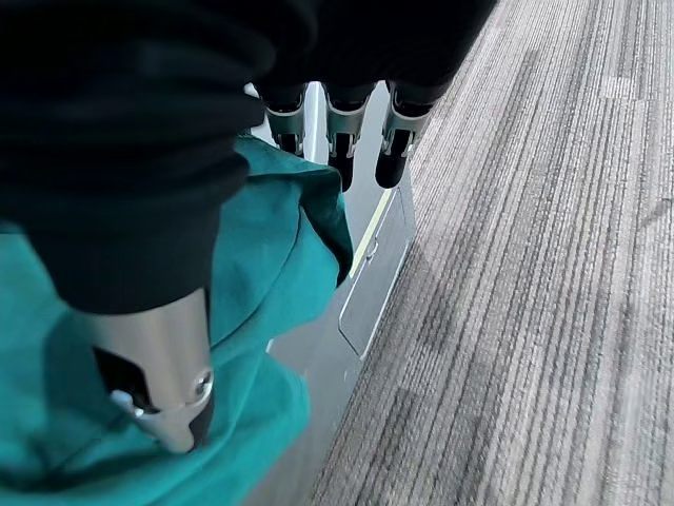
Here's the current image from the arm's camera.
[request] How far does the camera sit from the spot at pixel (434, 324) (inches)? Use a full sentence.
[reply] The range from the camera to the spot at pixel (434, 324) is 13.7 inches.
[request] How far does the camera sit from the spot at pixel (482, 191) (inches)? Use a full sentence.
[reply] The range from the camera to the spot at pixel (482, 191) is 16.6 inches.
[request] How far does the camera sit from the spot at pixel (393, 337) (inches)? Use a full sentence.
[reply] The range from the camera to the spot at pixel (393, 337) is 13.9 inches.
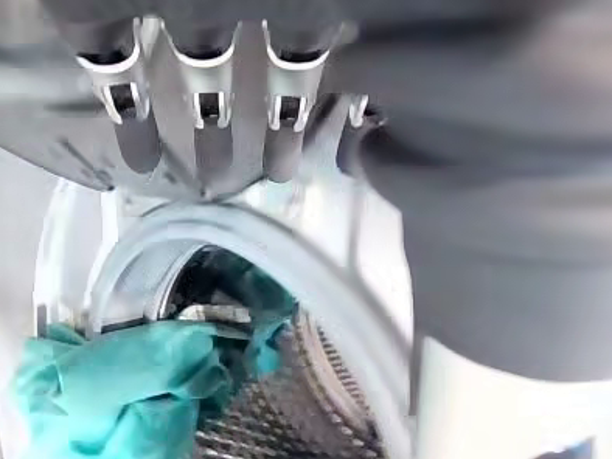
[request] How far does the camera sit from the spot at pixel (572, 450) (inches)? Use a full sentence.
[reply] The range from the camera to the spot at pixel (572, 450) is 3.3 inches.
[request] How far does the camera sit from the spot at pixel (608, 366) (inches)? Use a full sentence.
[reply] The range from the camera to the spot at pixel (608, 366) is 2.9 inches.
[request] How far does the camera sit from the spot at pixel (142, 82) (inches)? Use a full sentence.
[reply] The range from the camera to the spot at pixel (142, 82) is 5.2 inches.
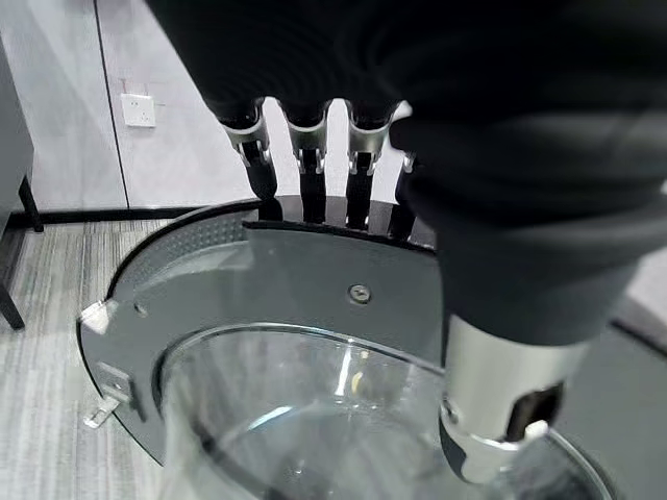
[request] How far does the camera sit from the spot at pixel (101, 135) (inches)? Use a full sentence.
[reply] The range from the camera to the spot at pixel (101, 135) is 32.4 inches.
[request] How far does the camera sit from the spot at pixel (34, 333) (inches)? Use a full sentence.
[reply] The range from the camera to the spot at pixel (34, 333) is 25.3 inches.
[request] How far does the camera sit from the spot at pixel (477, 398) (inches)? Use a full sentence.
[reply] The range from the camera to the spot at pixel (477, 398) is 3.2 inches.
